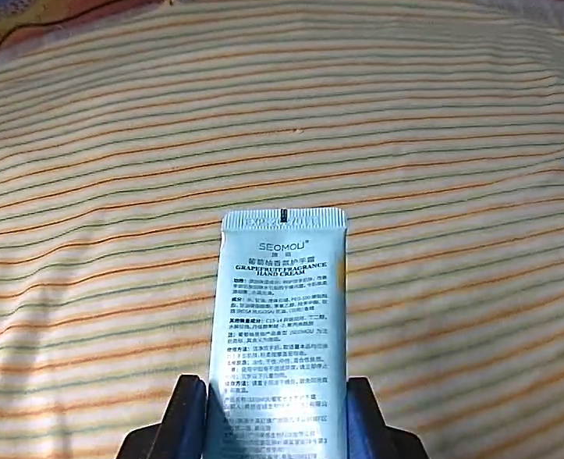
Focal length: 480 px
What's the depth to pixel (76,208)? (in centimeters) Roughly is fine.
Roughly 22 cm.
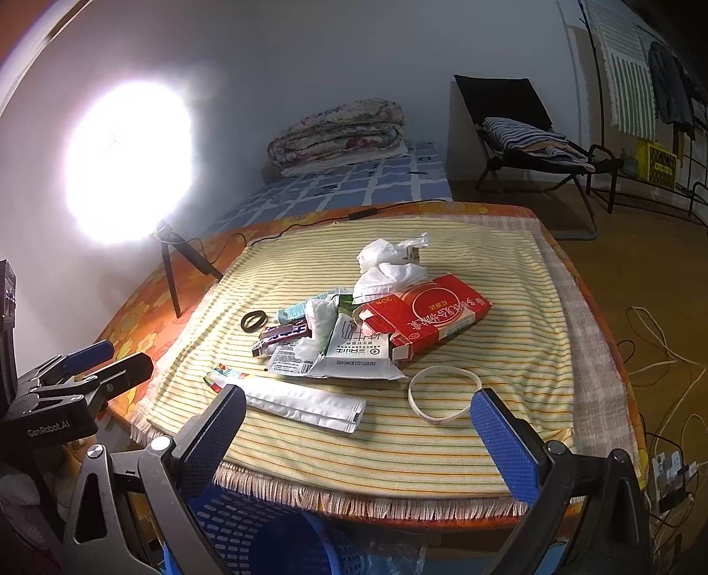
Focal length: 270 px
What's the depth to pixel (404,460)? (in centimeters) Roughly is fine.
Roughly 21 cm.
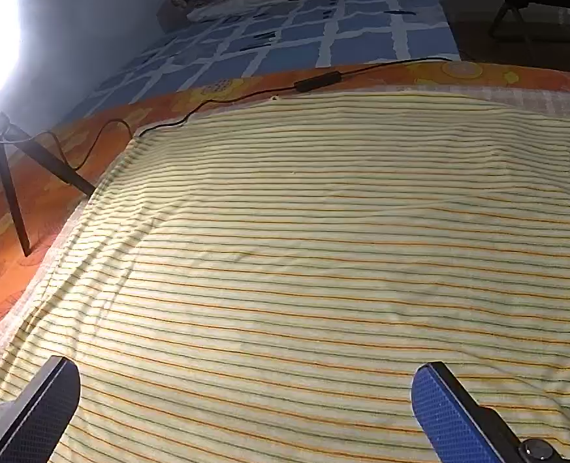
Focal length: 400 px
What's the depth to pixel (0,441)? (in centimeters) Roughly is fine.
Roughly 6 cm.
